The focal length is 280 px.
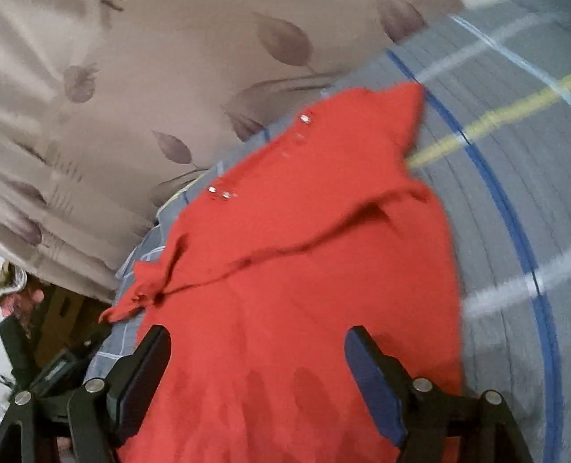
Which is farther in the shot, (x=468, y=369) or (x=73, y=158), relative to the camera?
(x=73, y=158)

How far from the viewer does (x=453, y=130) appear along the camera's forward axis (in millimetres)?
160

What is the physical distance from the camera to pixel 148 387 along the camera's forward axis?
7.6cm

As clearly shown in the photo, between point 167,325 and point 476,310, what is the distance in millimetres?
297

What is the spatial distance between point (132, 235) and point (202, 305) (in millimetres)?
536

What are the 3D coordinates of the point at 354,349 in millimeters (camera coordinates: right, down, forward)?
(29, 47, 101)

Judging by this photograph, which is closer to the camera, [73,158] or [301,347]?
[301,347]

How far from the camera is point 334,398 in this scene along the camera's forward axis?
11.3 cm

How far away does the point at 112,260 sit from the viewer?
740mm

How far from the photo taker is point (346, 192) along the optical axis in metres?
0.180

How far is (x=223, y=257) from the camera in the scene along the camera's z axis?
265 mm

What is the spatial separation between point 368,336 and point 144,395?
86 mm

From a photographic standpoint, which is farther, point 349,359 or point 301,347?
point 301,347

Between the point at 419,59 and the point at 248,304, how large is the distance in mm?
297

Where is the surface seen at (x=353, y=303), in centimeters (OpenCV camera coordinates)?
(3.7, 3.7, 13.9)

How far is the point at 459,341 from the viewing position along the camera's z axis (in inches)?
3.72

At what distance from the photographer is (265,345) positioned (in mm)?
165
